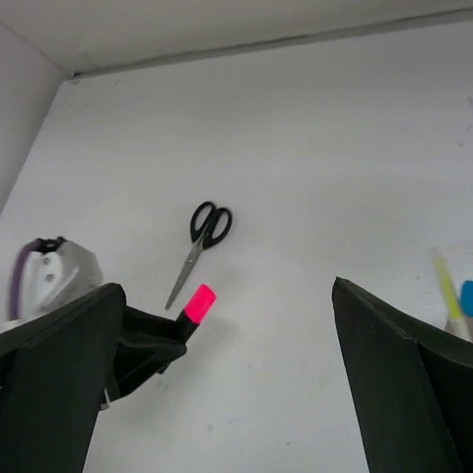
> how far and which way, in camera directions (left/right, up/down, forward/back), is the blue cap at pixel (472, 290) from the scissors at pixel (203, 238)?
A: left: 21.2 cm; up: 3.6 cm; back: 25.5 cm
B: right: 21.2 cm; up: 3.6 cm; back: 25.5 cm
C: right: 21.2 cm; down: 3.6 cm; back: 25.5 cm
D: left: 21.2 cm; down: 3.6 cm; back: 25.5 cm
C
> Is the blue cap at pixel (472, 290) sitting left or right of the marker at pixel (194, 312) in the photo?
A: right
B: left
A
> The scissors at pixel (203, 238) is the goal: which vertical direction on screen gets the marker at pixel (194, 312) there?
A: up
B: down
A
> Suppose the gripper extends 5.6 cm forward. Do the fingertips end up short of the point level with the marker at pixel (194, 312)?
A: No
B: Yes
B
